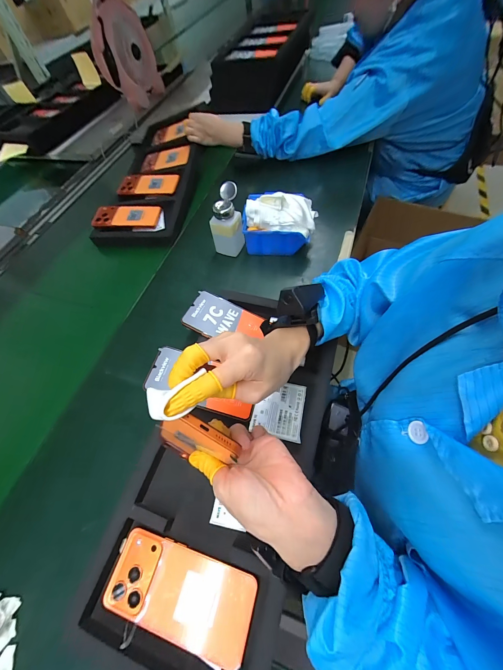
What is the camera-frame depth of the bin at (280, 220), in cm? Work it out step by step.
Edge pixels: (242, 215), (317, 215)
True span parallel to the image plane ~ 15.7 cm
Apparent span = 317 - 242 = 75 px
Focal length ~ 270 px
Distance from the camera = focal length * true span / apparent span = 270 * 15.7 / 75 = 56.5 cm
